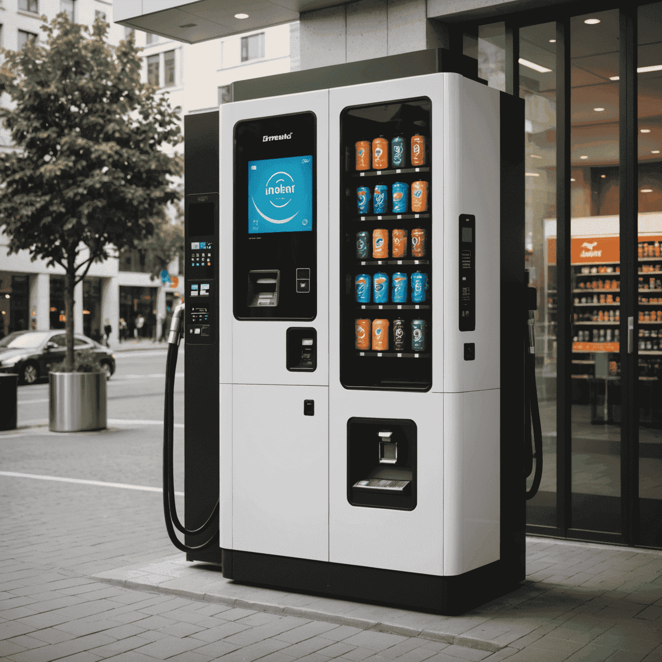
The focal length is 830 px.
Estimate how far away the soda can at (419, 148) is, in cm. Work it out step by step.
Edges: (418, 134), (418, 165)
Physical size ~ 17.3 cm
Size in the image = 165 - 134 = 31 px
Depth = focal length * physical size / size in the image = 830 * 17.3 / 31 = 463.2 cm
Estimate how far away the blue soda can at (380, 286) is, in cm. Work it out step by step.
Edges: (380, 272), (380, 303)
Physical size ~ 17.8 cm
Size in the image = 303 - 272 = 31 px
Depth = focal length * physical size / size in the image = 830 * 17.8 / 31 = 476.6 cm
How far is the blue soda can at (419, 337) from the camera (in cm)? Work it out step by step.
Edges: (419, 319), (419, 351)
Physical size ~ 18.1 cm
Size in the image = 351 - 319 = 32 px
Depth = focal length * physical size / size in the image = 830 * 18.1 / 32 = 469.5 cm
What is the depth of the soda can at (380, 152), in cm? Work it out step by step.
Edges: (380, 136), (380, 169)
Physical size ~ 18.5 cm
Size in the image = 169 - 136 = 33 px
Depth = focal length * physical size / size in the image = 830 * 18.5 / 33 = 465.3 cm
